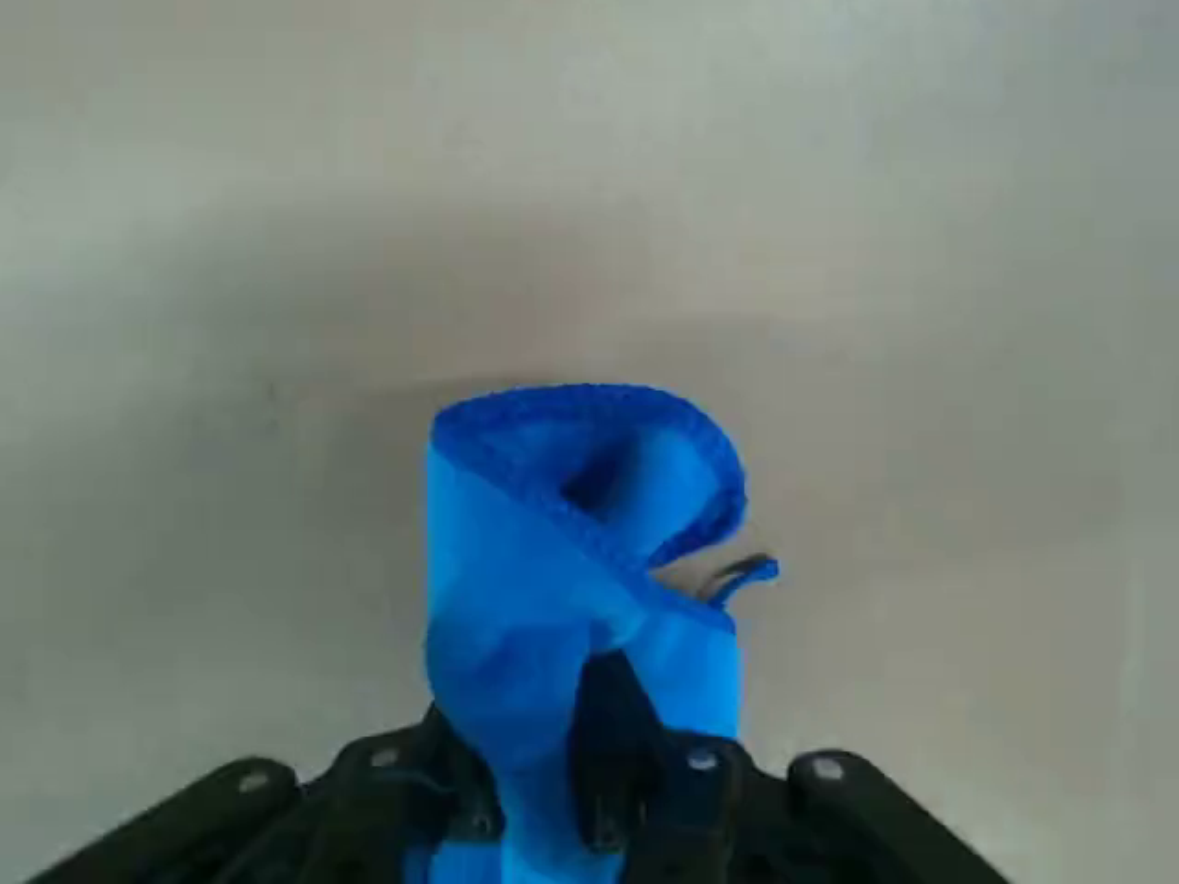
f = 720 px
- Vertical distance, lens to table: 202 mm
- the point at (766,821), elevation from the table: 134 mm
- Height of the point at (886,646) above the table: 0 mm
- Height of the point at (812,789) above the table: 134 mm
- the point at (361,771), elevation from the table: 125 mm
